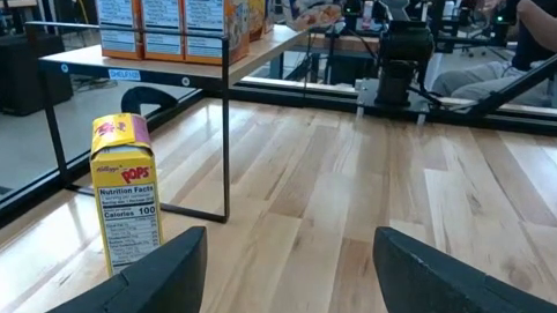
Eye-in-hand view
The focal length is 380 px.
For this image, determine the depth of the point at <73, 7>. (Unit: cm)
363

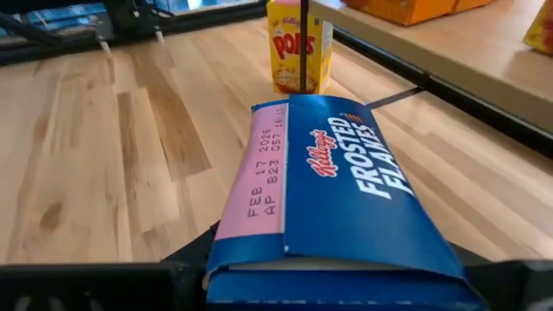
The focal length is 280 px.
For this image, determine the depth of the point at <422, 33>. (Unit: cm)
17

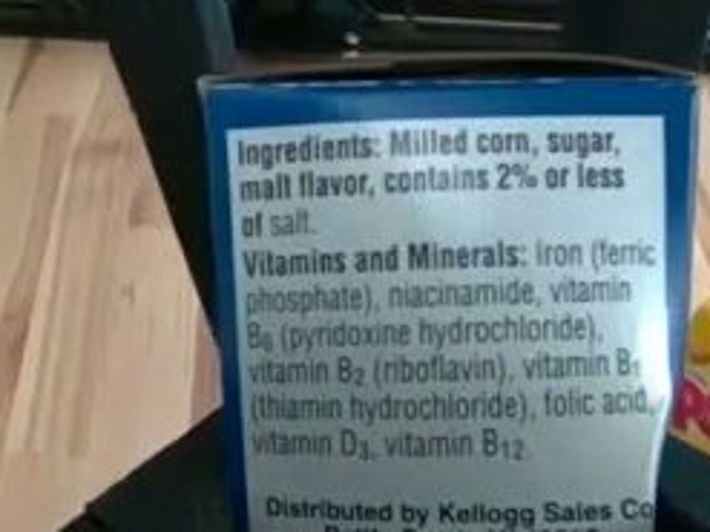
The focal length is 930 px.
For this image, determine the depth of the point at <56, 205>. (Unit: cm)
56

